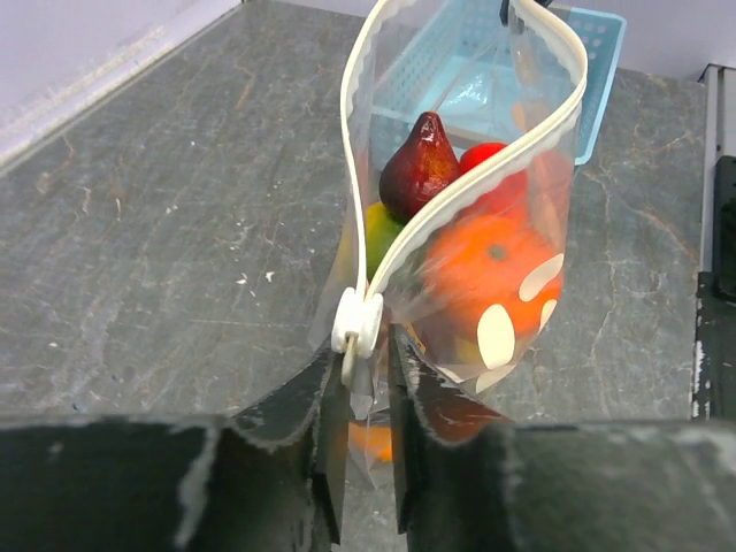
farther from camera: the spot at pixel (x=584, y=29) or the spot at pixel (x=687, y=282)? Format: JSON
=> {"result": "spot at pixel (x=584, y=29)"}
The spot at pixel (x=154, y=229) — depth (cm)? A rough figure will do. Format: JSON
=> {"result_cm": 44}
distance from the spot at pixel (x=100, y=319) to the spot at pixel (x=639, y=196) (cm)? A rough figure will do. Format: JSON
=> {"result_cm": 53}
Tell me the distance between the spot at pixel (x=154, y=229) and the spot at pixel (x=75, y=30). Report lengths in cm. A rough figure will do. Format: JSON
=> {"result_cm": 33}
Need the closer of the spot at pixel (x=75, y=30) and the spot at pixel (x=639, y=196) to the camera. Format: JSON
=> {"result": "spot at pixel (x=639, y=196)"}
